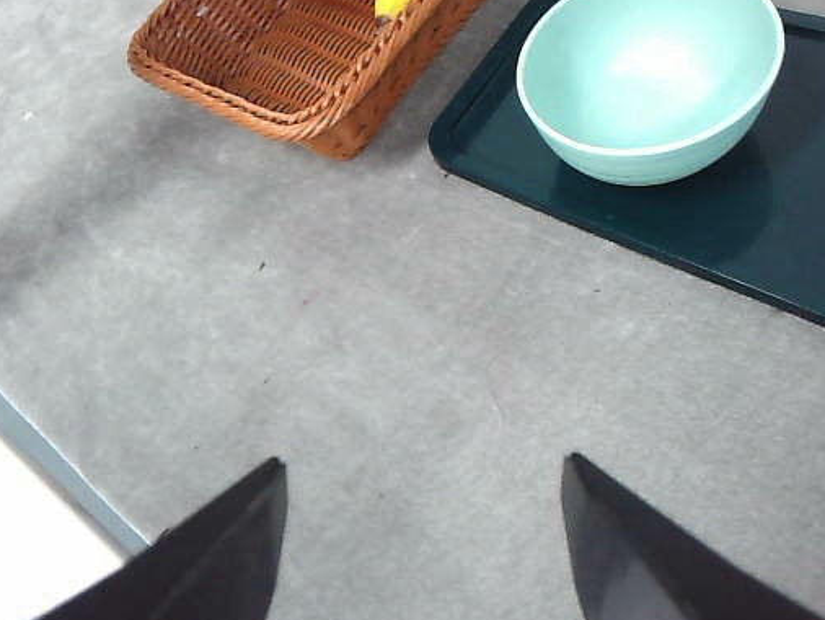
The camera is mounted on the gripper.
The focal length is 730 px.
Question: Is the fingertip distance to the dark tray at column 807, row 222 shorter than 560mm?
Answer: yep

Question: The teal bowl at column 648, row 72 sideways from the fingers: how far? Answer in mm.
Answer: 123mm right

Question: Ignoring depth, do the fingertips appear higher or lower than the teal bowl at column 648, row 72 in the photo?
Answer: lower

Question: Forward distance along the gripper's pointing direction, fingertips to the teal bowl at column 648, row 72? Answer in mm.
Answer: about 315mm

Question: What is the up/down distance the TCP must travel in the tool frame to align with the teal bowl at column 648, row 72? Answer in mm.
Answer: 44mm up

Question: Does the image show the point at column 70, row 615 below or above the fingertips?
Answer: below

